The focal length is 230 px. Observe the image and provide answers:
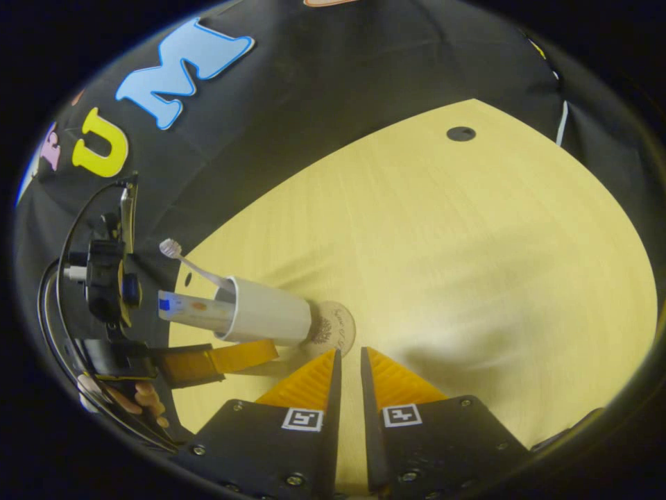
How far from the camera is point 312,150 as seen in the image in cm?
48.2

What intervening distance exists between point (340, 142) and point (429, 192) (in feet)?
0.934

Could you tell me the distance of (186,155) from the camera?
0.434m

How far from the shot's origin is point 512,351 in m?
0.142

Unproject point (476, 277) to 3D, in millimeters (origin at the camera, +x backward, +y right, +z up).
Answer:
(-200, 147, -28)

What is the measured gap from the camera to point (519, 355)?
13.5 cm

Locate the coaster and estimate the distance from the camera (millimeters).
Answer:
[336, 328], 263 millimeters

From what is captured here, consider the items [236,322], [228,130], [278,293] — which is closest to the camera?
[236,322]

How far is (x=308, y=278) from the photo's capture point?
33.5cm

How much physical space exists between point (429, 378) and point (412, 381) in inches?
4.69

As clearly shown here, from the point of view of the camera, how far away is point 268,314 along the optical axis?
21.9 cm

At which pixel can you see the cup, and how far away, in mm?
[265,321], 215 mm

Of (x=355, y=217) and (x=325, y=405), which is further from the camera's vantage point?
(x=355, y=217)

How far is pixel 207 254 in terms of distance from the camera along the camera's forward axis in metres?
0.633

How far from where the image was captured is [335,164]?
0.448 metres

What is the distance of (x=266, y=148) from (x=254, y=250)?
26.5 cm

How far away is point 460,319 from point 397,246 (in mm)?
126

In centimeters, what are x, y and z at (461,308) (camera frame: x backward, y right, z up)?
(-19.4, 12.8, -6.3)

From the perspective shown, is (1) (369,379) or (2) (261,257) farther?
(2) (261,257)

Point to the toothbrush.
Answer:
[192,264]
